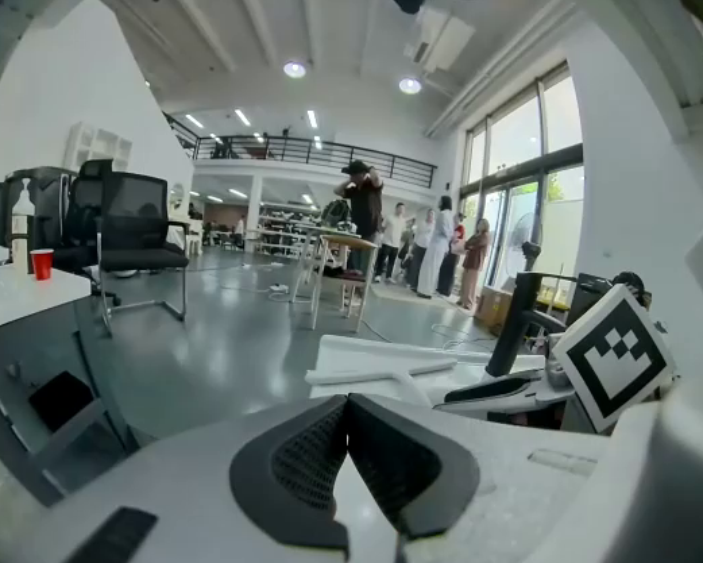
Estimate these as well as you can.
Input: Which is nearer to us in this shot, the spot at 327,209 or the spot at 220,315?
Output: The spot at 220,315.
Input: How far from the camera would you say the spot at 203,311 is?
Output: About 1.38 metres.
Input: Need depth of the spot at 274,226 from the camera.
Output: About 5.92 metres.
